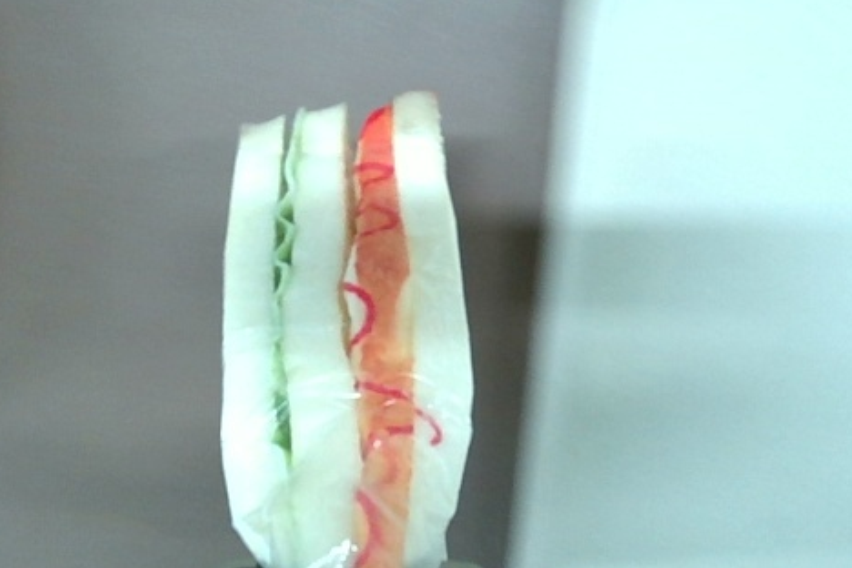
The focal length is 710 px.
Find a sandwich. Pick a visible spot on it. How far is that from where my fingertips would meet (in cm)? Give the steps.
Where the fingertips would meet: pixel (347, 530), depth: about 16.3 cm
Sandwich: pixel (346, 405), depth: about 12.7 cm
Ahead = object depth - fingertip depth = 12.7 - 16.3 = -3.6 cm
Right of the fingertips: about 0.3 cm
Down from the fingertips: about -3.4 cm
Total distance = sqrt(ahead^2 + right^2 + down^2) = sqrt((-3.6)^2 + 0.3^2 + (-3.4)^2) = 5.0 cm
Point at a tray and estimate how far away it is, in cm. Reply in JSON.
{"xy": [760, 350], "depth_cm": 24.4}
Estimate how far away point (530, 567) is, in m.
0.275
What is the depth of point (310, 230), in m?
0.141
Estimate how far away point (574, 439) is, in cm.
26.0
